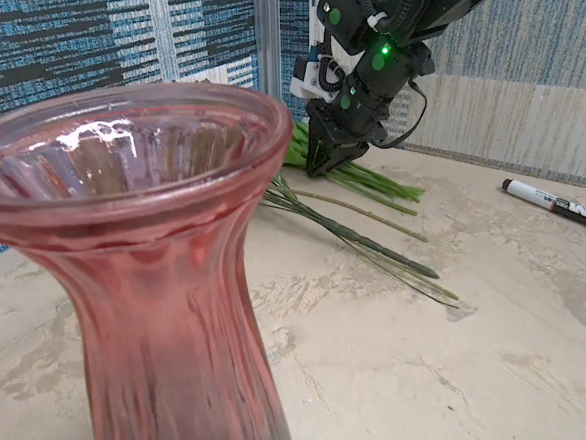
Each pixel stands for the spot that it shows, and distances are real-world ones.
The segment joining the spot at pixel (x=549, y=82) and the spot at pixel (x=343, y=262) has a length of 39.4 centimeters.
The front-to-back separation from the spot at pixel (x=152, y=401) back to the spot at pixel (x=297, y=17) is 63.9 centimeters.
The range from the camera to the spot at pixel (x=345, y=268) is 42.2 centimeters.
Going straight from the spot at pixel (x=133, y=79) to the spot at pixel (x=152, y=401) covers 56.4 centimeters.
